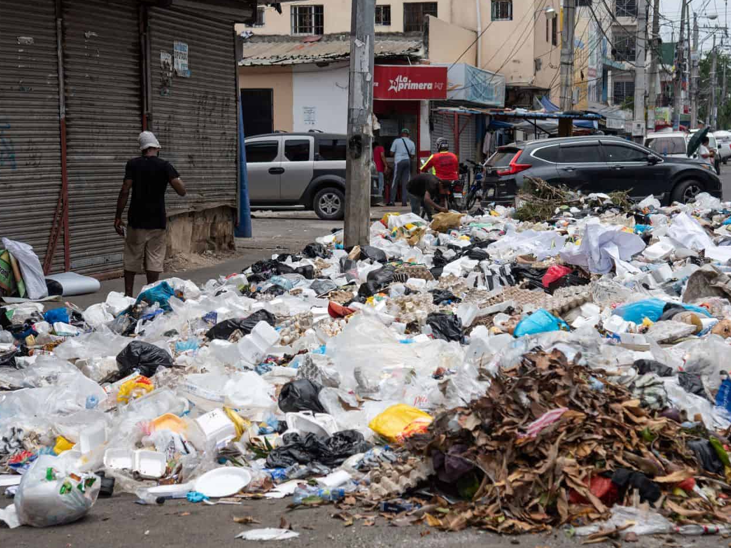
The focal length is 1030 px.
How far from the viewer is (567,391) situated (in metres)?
4.63

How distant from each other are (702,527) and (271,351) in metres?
3.86

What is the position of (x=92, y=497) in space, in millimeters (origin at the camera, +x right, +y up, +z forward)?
(-1186, -973, 4506)

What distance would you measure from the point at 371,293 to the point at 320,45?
73.8 ft

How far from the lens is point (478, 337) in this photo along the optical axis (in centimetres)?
677

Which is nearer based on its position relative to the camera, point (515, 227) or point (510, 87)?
point (515, 227)

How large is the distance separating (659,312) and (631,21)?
69.0 meters

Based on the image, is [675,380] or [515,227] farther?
[515,227]

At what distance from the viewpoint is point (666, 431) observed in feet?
14.6

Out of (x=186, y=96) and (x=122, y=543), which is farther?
(x=186, y=96)

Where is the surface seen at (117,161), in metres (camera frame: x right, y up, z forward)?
(-3.01, 1.37, 12.62)

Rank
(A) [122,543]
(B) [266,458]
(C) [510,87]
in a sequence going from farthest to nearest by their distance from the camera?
(C) [510,87], (B) [266,458], (A) [122,543]

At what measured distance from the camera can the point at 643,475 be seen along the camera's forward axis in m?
4.16

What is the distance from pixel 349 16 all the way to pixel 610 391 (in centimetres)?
3545

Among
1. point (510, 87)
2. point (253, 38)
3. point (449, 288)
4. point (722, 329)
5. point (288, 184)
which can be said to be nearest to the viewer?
point (722, 329)

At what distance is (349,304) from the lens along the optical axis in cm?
901

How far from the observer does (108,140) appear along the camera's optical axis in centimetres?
1242

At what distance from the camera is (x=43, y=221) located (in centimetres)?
1130

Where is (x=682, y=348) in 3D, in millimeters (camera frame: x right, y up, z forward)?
(1950, -459, 6342)

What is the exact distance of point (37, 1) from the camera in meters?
11.0

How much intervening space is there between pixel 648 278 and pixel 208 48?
7854 millimetres

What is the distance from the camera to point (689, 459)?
4381 mm

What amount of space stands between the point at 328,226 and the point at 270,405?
15.0m
